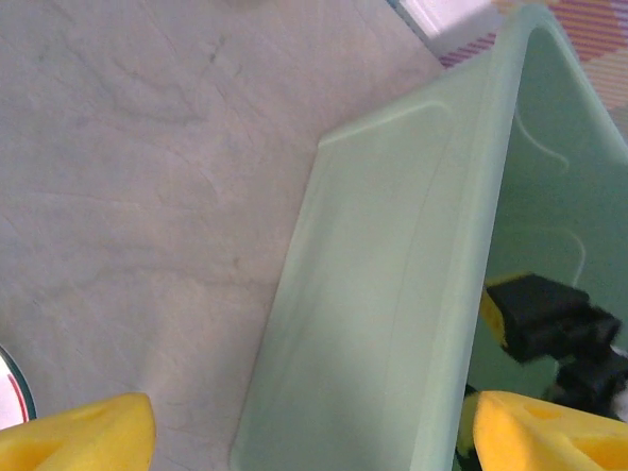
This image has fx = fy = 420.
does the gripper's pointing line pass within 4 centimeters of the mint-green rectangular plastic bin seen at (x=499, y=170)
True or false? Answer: False
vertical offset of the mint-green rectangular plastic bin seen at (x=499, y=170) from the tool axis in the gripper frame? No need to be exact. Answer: Up: 2 centimeters
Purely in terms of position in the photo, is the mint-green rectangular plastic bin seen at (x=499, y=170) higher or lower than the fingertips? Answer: Higher
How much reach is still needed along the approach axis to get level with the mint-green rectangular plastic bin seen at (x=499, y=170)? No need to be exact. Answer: 13 centimeters
